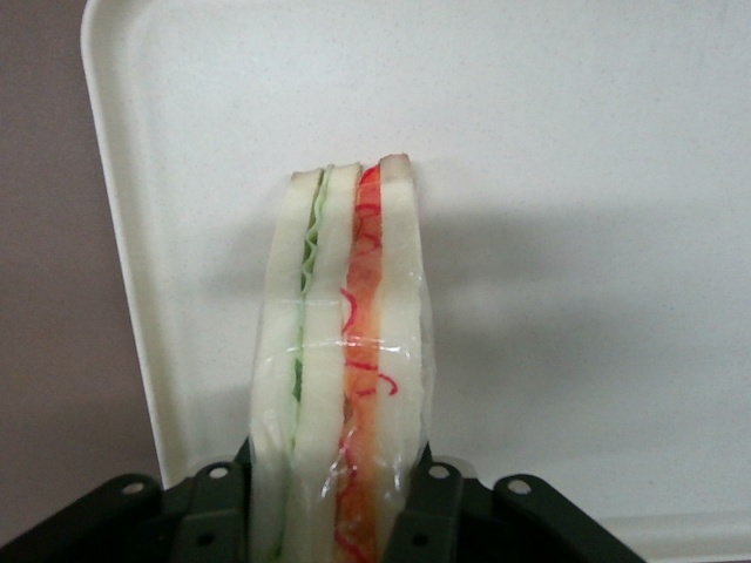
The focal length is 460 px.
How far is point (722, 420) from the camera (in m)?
0.22
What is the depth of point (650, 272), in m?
0.20
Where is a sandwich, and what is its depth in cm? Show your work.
Pixel: (342, 377)
Endpoints: (255, 358), (433, 358)
Apparent size = 433 - 255 = 178 px
True size ~ 4.8 cm
Depth = focal length * true size / apparent size = 460 * 4.8 / 178 = 12.4 cm
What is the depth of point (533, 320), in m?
0.20
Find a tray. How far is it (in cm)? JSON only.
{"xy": [563, 175], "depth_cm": 18.3}
